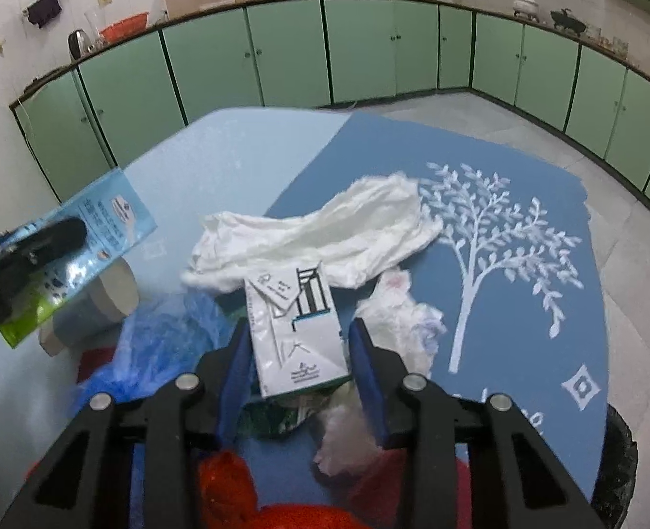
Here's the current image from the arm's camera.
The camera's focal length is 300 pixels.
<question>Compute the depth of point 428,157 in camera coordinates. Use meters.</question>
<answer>0.297 m</answer>
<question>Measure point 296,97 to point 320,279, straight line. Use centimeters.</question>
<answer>170.1 cm</answer>
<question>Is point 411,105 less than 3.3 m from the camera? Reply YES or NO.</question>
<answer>YES</answer>
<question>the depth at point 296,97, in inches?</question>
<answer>59.8 in</answer>
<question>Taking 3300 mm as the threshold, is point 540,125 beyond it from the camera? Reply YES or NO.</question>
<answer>NO</answer>
